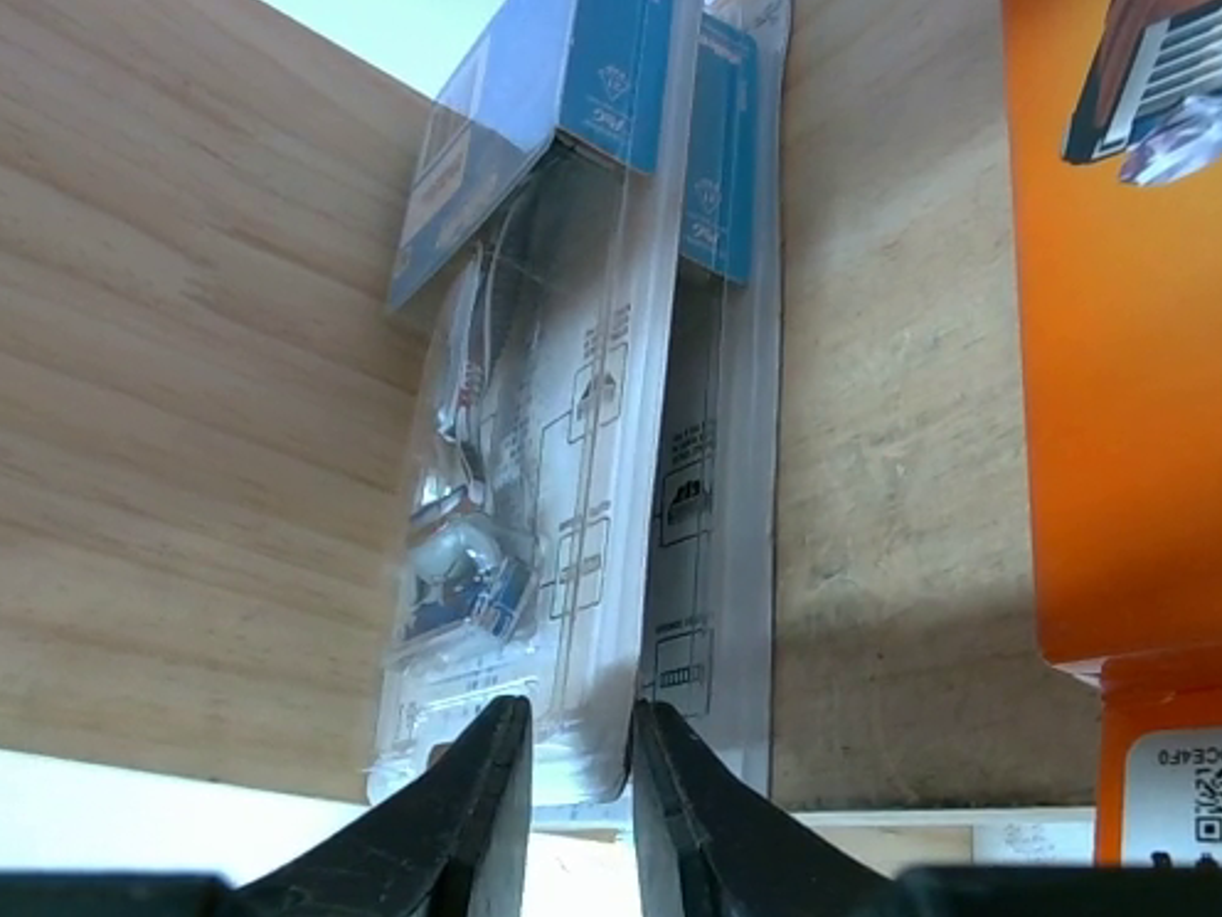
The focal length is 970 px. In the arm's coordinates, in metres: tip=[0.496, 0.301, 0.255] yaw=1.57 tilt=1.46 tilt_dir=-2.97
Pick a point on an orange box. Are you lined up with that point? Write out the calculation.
Orange box: at (1193, 136)
Spot straight below the gripper: (610, 716)
Offset right in the picture ~ 0.100 m
Offset up in the picture ~ 0.033 m
Picture right, in the arm's axes = (cos(yaw), sin(yaw)) = (cos(1.57), sin(1.57)) = (0.001, 1.000)
Picture up, in the arm's axes = (-sin(yaw), cos(yaw)) = (-1.000, 0.001)
Move = offset right * picture right + offset up * picture up = 0.100 * (0.001, 1.000) + 0.033 * (-1.000, 0.001) = (-0.033, 0.100) m
Goal = tip + move = (0.496, 0.301) + (-0.033, 0.100) = (0.463, 0.401) m
Length of the move = sqrt((-0.033)**2 + 0.100**2) = 0.105 m
Lined up (within 0.02 m)? 0.105 >= 0.02, so no
